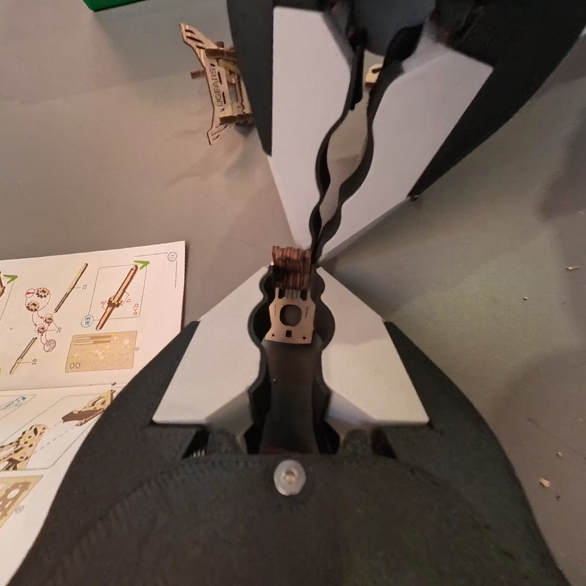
The estimated depth of the surface at 469,572 from the camera is 38 millimeters.
By my estimate, the surface at 518,430 is 127 millimeters from the camera.
The distance of the surface at 469,572 from the surface at 210,519 is about 41 millimeters.
Seen from the camera, the surface at 210,519 lies at a depth of 43 millimeters.
In this image, the surface at 150,158 is behind the surface at 523,248 by roughly 45 millimeters.
Along the camera's viewing axis, the surface at 342,241 is 127 millimeters out.
